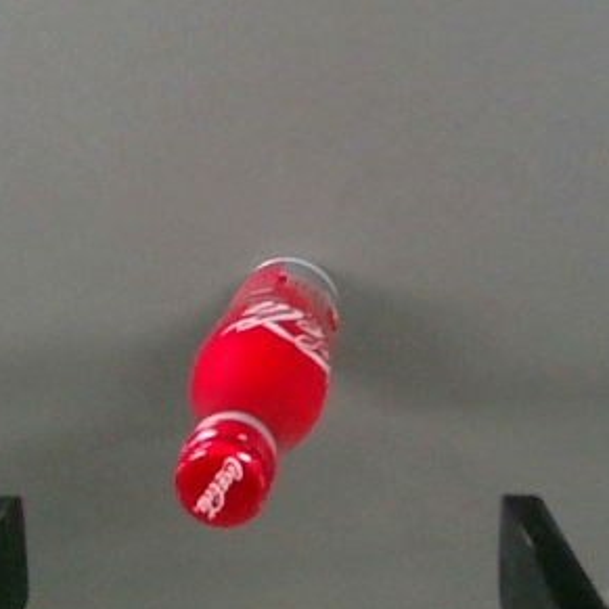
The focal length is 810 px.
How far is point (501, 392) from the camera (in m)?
0.408
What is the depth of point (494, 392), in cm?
40.8
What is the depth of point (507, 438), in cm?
41.2
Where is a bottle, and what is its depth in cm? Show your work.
Pixel: (264, 363)
Opposite edges: (190, 382), (323, 403)
Apparent size = √((323 - 190)² + (403 - 382)²) = 135 px
Physical size ≈ 4.9 cm
Distance from the camera = focal length · physical size / apparent size = 810 · 4.9 / 135 = 29.4 cm
